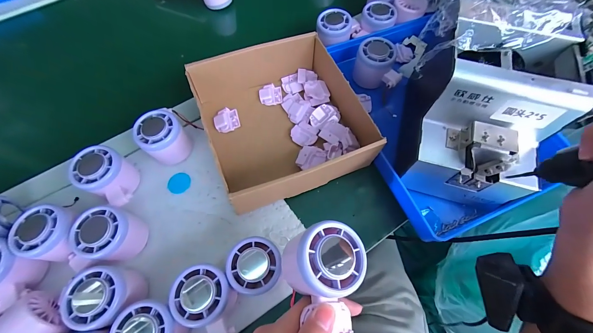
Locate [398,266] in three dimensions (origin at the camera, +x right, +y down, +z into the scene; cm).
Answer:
(17.6, 17.3, 45.2)

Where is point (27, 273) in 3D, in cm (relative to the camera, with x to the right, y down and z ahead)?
(-29.0, 11.5, 28.2)

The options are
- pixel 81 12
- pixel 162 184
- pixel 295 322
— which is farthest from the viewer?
pixel 81 12

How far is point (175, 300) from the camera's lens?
0.808 feet

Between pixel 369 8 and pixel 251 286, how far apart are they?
446 millimetres

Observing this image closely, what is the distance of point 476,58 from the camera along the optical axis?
32.9 cm

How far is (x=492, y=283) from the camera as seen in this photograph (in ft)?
0.723

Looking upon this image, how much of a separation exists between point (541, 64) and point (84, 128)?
1.377 meters

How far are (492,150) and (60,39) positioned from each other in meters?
1.207

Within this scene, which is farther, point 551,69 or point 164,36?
point 164,36

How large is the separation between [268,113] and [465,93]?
253 mm

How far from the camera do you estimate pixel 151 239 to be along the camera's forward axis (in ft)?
1.053

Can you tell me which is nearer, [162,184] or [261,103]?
[162,184]

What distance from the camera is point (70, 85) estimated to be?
95.4 centimetres

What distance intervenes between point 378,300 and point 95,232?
15.43 inches

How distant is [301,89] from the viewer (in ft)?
1.372

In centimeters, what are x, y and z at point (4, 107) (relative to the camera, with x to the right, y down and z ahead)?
(-84.4, -17.0, 75.9)

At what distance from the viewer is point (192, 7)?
1.740 ft

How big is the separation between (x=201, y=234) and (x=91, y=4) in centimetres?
106.2

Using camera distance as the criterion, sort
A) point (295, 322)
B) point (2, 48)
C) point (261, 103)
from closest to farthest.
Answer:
point (295, 322), point (261, 103), point (2, 48)

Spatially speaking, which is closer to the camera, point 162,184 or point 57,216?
point 57,216

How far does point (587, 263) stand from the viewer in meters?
0.168

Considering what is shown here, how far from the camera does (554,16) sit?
0.838 ft
